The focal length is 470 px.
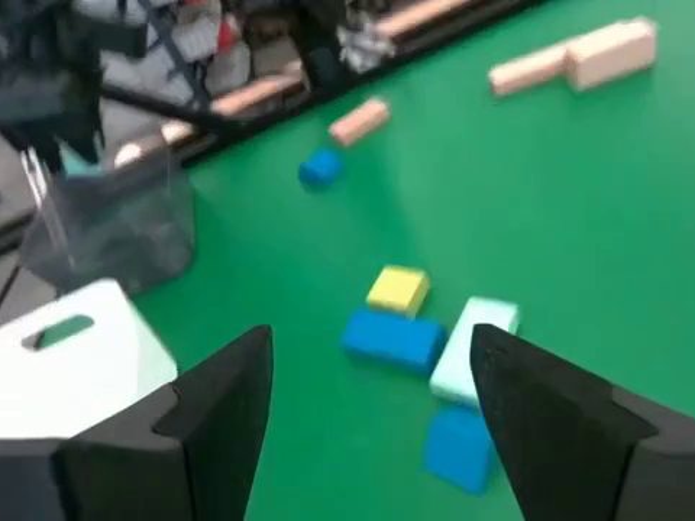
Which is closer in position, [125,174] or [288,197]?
[288,197]

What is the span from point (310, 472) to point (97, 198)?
1.466ft

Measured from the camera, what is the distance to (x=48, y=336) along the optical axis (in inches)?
13.00

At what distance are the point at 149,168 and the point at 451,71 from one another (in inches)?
14.18

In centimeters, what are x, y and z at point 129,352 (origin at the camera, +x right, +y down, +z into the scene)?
(-14.0, 5.9, 29.1)

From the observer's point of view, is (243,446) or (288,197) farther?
(288,197)

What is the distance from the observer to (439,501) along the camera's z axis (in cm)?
22.7

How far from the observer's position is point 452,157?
413mm

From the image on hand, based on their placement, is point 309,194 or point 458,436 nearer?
point 458,436

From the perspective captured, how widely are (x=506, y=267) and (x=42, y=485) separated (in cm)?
30.5

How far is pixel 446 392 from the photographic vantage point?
0.831 feet

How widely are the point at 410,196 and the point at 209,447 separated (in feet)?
1.142

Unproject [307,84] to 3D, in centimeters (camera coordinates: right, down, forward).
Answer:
(-5.1, -22.4, 59.2)

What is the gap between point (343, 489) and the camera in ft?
0.805

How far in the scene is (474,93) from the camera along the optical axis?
1.551 feet

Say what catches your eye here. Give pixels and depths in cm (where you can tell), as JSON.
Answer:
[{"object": "mint block", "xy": [462, 353]}, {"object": "yellow block", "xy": [398, 290], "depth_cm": 30.7}, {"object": "blue bar", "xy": [394, 337], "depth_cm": 28.4}, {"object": "blue block", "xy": [456, 445], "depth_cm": 23.2}]

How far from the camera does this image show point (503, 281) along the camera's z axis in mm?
303

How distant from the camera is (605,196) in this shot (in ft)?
1.058
